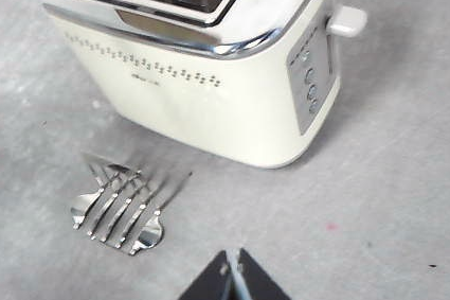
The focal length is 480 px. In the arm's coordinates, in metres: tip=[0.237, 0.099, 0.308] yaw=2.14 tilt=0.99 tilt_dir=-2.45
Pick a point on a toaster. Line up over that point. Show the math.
Toaster: pixel (204, 66)
Spot straight below the gripper: below the image
Offset right in the image ≈ -0.044 m
Offset up in the image ≈ 0.218 m
Image right, in the arm's axes = (cos(yaw), sin(yaw)) = (cos(2.14), sin(2.14)) = (-0.539, 0.842)
Image up, in the arm's axes = (-sin(yaw), cos(yaw)) = (-0.842, -0.539)
Move = offset right × image right + offset up × image up = -0.044 × (-0.539, 0.842) + 0.218 × (-0.842, -0.539) = (-0.160, -0.155) m
New position = tip + move = (0.237, 0.099) + (-0.160, -0.155) = (0.077, -0.056) m
Length of the move = √((-0.160)² + (-0.155)²) = 0.223 m
Lined up to begin with (within 0.02 m)? 0.223 ≥ 0.02, so no
